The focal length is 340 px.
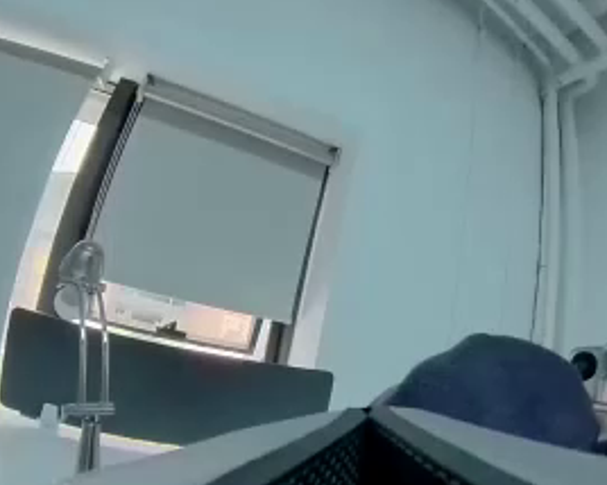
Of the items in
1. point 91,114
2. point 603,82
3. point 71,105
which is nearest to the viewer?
point 71,105

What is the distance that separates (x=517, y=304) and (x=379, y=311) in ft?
2.36

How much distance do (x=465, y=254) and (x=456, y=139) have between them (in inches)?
19.09

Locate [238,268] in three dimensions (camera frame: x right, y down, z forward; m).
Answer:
(-0.213, 0.085, 1.136)

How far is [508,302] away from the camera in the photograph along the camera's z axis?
1268mm

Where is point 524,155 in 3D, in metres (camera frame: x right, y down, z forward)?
(1.067, -0.441, 1.423)

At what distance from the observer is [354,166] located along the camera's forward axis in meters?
1.11

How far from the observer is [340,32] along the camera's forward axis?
116.3cm

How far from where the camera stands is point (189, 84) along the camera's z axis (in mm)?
1100

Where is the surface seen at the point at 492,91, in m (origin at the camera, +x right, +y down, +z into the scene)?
(0.887, -0.745, 1.405)

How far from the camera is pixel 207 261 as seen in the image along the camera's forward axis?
43.61 inches

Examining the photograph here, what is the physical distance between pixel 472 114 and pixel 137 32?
4.330 ft

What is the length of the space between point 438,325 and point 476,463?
1.18m

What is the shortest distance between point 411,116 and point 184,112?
0.82 m

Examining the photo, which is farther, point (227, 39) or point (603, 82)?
point (603, 82)

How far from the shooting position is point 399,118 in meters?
1.19

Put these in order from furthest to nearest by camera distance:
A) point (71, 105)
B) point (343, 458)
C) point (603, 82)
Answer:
1. point (603, 82)
2. point (71, 105)
3. point (343, 458)

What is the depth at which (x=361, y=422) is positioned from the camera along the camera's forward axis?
97 millimetres

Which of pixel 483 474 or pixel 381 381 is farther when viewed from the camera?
pixel 381 381

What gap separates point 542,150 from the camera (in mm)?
1485

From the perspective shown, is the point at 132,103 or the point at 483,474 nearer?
the point at 483,474

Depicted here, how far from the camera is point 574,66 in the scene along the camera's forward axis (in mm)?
1388

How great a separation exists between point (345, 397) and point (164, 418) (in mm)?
516
